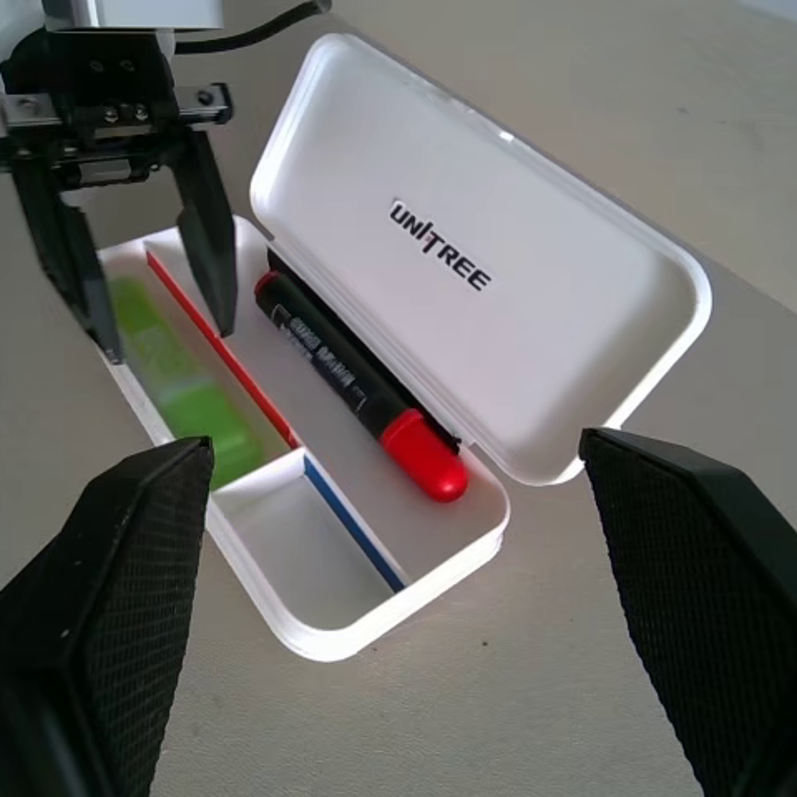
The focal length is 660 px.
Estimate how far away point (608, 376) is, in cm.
22.5
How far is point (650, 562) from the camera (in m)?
0.083
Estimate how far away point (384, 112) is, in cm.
27.8
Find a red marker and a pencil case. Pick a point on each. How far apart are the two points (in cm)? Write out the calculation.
Red marker: at (357, 391), depth ≈ 30.1 cm
Pencil case: at (523, 317), depth ≈ 24.4 cm
Offset across the image ≈ 6.6 cm
Depth offset = 30.1 - 24.4 = 5.7 cm
Straight-line distance = √(offset across the image² + depth offset²) = √(6.6² + 5.7²) = 8.7 cm
